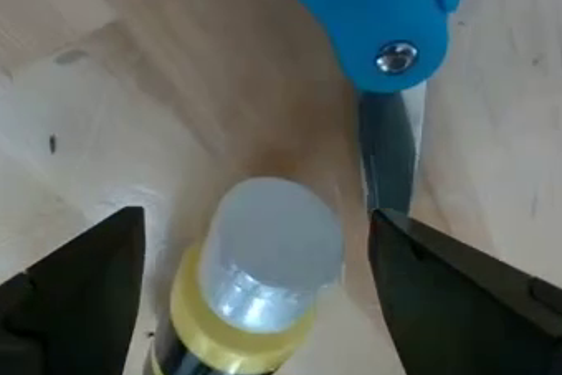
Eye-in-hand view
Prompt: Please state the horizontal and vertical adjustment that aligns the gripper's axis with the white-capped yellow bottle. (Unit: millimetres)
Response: 2mm to the left, 5mm down

